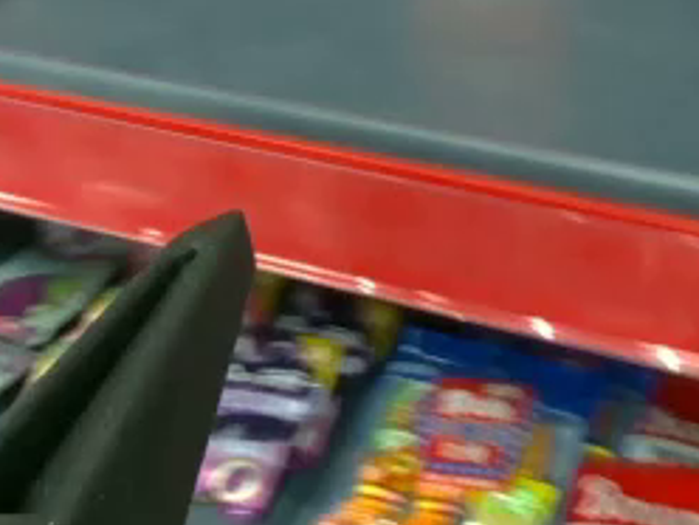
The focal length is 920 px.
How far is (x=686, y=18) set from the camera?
0.295 m

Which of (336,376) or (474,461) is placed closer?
(474,461)

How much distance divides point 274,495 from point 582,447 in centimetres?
22.0

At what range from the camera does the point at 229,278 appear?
0.395 feet

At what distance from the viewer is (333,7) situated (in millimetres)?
323

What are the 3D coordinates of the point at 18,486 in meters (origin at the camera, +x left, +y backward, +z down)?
(0.028, -0.088, 0.020)

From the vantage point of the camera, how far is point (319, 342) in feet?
2.480

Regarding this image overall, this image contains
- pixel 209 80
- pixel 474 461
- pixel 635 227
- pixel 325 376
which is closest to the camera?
pixel 635 227

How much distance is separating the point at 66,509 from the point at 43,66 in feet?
0.825

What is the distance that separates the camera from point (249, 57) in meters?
0.301

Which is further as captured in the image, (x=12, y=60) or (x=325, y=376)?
(x=325, y=376)

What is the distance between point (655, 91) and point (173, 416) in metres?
0.204

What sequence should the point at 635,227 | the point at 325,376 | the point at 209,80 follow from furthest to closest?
the point at 325,376
the point at 209,80
the point at 635,227

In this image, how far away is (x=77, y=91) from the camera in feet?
1.003

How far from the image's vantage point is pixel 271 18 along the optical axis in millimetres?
322

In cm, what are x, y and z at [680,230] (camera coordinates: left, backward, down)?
(-8.4, -22.5, -0.8)

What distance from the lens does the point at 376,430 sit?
2.204 feet

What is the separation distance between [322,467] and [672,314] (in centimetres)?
49.1

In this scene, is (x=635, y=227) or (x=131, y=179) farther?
(x=131, y=179)

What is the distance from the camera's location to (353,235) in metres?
0.268

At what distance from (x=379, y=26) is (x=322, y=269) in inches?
3.46

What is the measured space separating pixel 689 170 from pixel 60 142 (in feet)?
0.621

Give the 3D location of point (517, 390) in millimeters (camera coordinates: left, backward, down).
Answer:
(-124, -668, 94)
